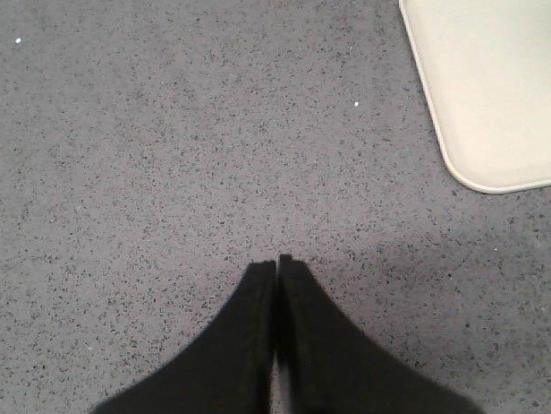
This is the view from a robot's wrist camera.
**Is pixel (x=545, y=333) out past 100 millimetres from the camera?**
Yes

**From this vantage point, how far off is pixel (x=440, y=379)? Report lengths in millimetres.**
283 millimetres

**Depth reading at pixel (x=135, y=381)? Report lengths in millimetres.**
327 millimetres

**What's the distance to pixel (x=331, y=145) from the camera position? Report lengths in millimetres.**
360 millimetres

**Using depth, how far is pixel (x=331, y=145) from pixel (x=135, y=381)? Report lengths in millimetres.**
233 millimetres

